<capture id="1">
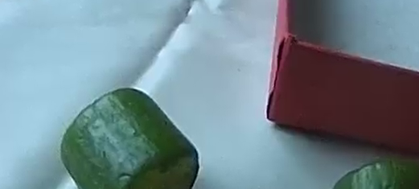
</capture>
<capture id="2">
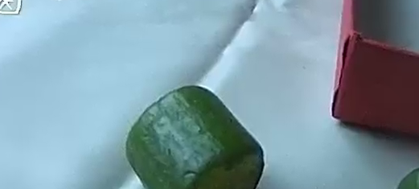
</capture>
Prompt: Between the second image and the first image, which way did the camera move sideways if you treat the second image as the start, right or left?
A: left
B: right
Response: B

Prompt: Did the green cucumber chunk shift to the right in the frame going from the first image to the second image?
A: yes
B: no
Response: A

